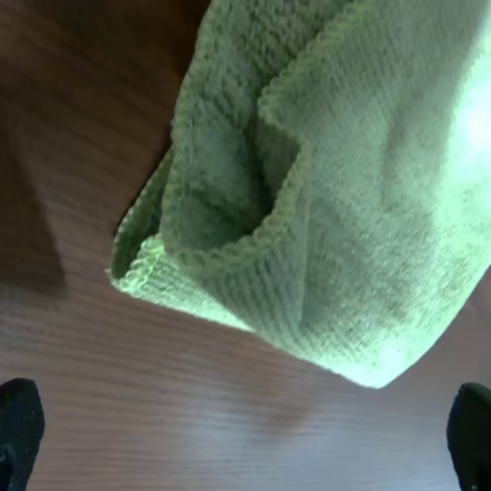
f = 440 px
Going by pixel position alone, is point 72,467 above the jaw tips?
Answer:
no
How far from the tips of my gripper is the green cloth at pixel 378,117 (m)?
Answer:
~0.083 meters
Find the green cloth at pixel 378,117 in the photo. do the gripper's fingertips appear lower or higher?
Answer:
lower
